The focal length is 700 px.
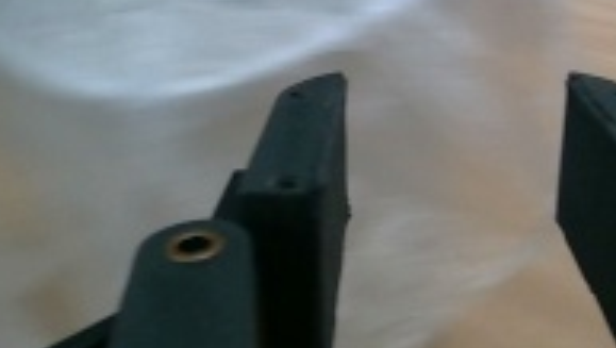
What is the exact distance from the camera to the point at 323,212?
7.6cm

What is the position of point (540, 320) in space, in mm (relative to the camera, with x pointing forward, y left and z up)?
(275, -93, -58)

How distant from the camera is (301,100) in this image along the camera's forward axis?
96 mm

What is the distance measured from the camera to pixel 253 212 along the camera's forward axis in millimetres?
74

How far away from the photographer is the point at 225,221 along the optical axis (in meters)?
0.074

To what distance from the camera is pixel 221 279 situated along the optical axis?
0.065m

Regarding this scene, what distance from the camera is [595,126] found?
0.280ft

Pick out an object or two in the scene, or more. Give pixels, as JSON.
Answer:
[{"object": "bag-covered bin", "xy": [202, 30]}]

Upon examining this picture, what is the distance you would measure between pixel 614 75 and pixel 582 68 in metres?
0.020

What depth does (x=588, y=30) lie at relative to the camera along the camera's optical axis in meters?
0.467

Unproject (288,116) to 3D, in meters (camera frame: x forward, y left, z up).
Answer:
(0.091, 0.002, 0.008)

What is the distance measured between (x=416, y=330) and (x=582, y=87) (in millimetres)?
175

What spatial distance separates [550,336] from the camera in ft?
0.880
